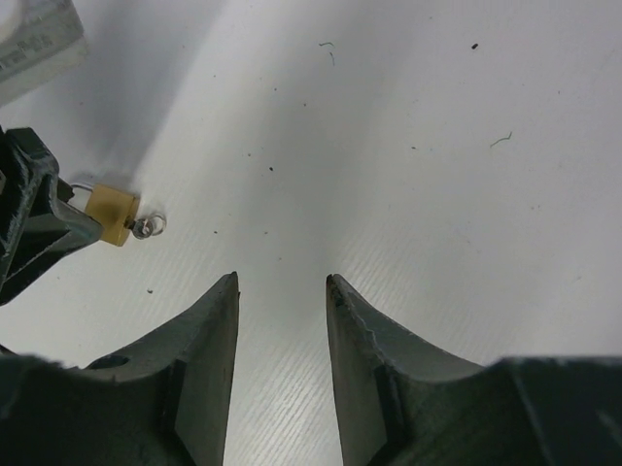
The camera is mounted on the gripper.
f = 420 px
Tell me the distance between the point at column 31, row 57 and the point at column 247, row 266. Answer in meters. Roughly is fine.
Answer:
0.19
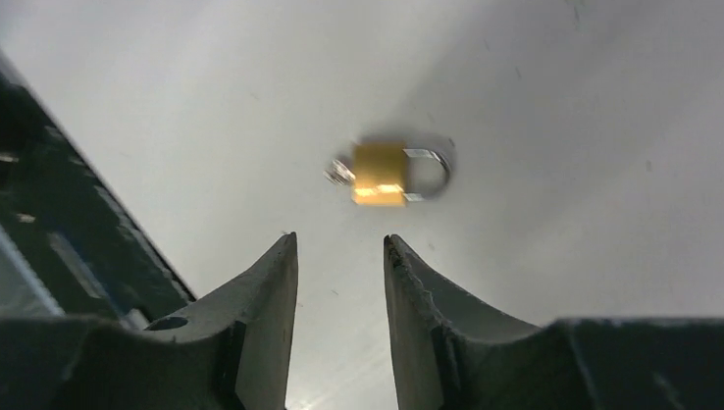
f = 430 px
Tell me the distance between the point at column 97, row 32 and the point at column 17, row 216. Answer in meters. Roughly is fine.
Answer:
0.18
